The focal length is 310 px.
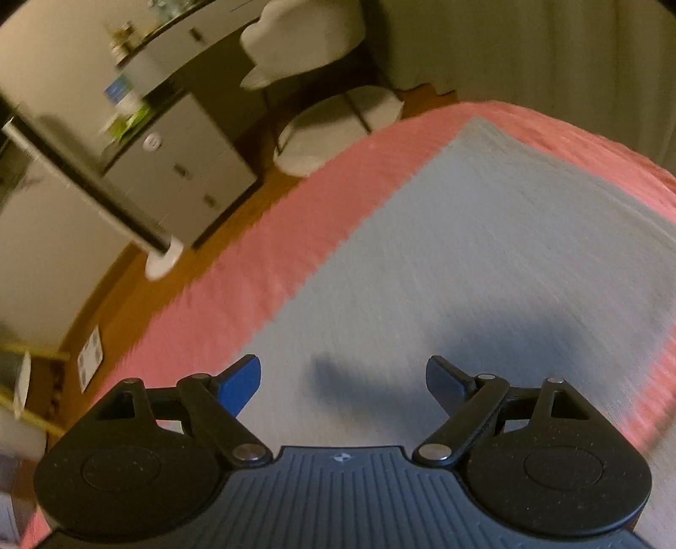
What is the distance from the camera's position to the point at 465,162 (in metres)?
0.292

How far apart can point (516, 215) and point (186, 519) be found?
292mm

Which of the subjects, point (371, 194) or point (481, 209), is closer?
point (481, 209)

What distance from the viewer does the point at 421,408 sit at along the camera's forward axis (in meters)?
0.201

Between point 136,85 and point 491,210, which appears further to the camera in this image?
point 136,85

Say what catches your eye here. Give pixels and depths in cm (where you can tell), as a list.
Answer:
- white chair (333, 126)
- grey pant leg (485, 253): 23.7 cm
- white cabinet (182, 168): 89.3 cm

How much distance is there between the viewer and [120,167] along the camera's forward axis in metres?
0.754

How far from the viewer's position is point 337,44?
0.682m

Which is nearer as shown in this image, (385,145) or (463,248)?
(463,248)

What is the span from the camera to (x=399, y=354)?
22.3 cm

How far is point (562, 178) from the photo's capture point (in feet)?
0.804

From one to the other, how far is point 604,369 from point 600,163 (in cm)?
24.0

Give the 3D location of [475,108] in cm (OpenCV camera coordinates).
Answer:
(19.5, -26.6, 38.0)

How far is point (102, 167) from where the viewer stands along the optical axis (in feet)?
2.689

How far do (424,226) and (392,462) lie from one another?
24.1 centimetres

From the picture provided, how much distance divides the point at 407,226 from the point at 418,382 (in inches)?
5.46

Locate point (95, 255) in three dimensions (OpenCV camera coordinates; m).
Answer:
(-1.210, -0.159, 1.162)

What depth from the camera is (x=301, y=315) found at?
26.9 centimetres
